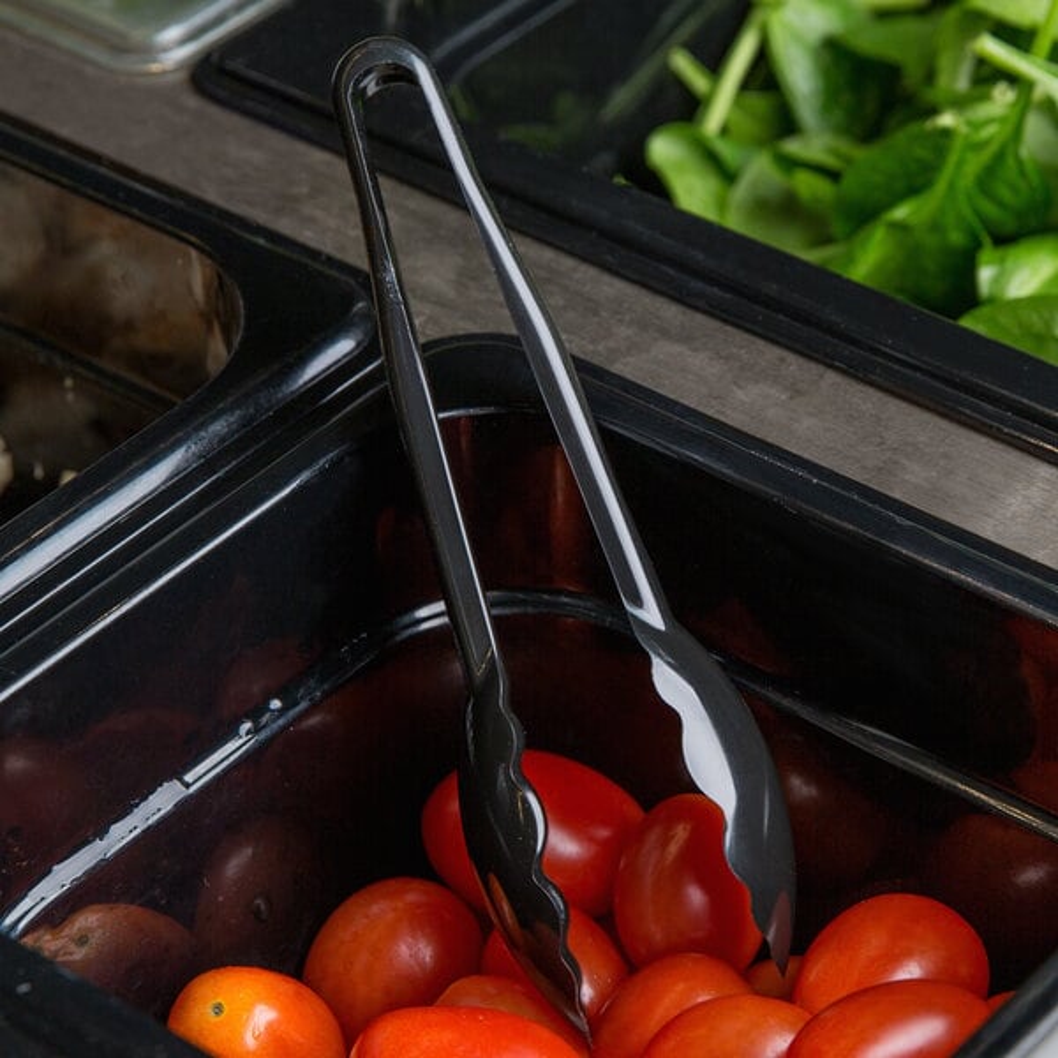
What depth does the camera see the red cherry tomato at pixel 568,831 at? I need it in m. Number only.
0.47

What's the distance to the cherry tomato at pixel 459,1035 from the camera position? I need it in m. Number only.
0.41

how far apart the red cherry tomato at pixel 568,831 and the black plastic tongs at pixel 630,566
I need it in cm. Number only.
5

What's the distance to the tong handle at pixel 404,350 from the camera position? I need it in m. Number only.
0.45

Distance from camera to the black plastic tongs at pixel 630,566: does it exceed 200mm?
yes

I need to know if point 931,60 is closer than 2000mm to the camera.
yes

